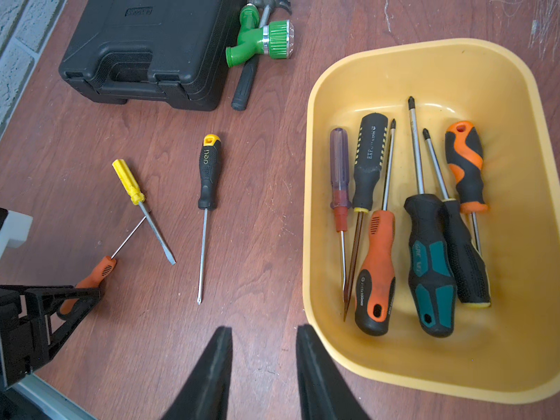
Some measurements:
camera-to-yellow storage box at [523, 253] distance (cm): 18.5
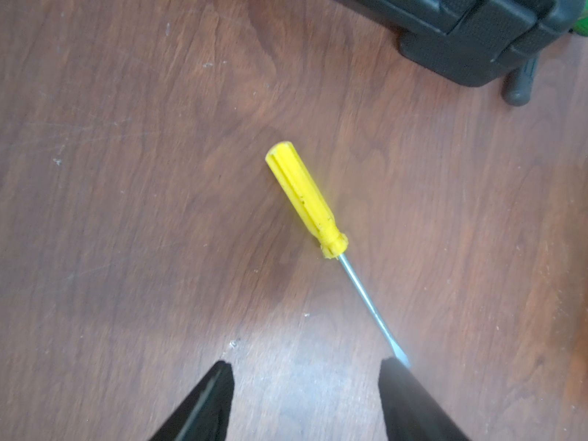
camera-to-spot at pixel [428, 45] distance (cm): 14.8
